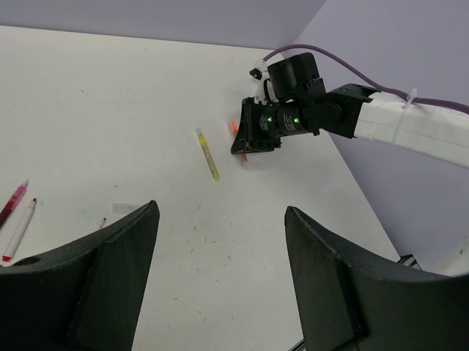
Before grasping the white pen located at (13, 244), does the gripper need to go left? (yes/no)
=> yes
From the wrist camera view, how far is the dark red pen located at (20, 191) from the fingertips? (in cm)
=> about 37.9 cm
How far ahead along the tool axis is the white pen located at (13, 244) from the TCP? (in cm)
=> about 7.9 cm
